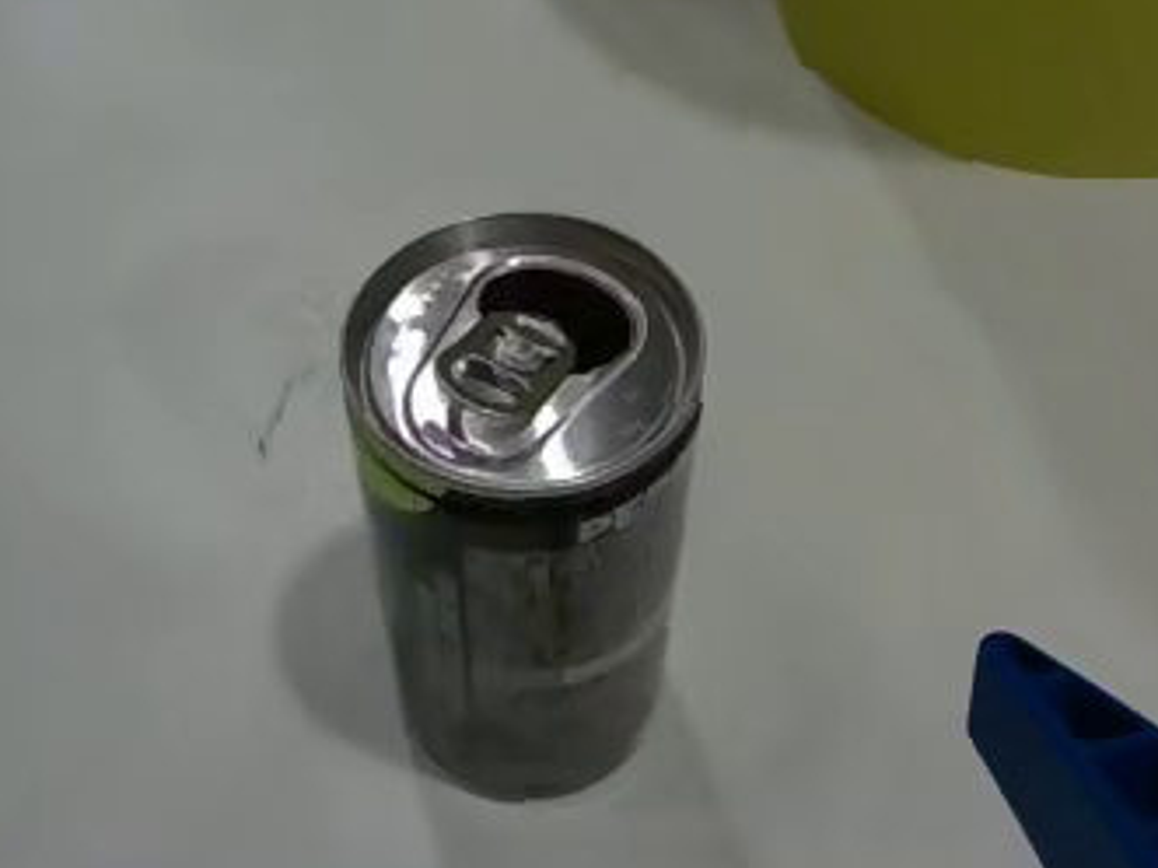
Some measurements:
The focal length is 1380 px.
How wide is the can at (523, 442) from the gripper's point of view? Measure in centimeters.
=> 4.6 cm
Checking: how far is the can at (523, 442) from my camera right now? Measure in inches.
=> The camera is 7.4 in from the can at (523, 442).
